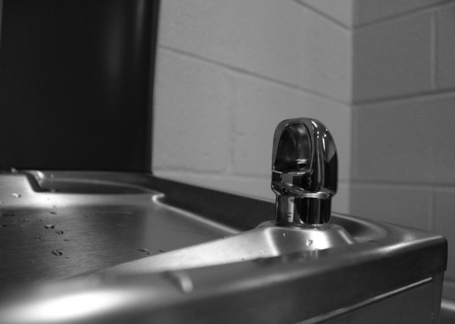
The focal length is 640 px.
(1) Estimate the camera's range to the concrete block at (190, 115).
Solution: 1088 mm.
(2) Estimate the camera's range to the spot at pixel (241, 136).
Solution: 1198 mm.
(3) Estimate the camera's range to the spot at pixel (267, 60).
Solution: 1269 mm.
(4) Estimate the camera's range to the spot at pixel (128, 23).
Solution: 951 mm.
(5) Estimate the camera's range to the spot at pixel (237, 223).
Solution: 722 mm.
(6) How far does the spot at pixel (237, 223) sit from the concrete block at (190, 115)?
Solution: 403 mm.
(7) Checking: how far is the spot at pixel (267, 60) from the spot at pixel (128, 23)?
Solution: 391 mm.
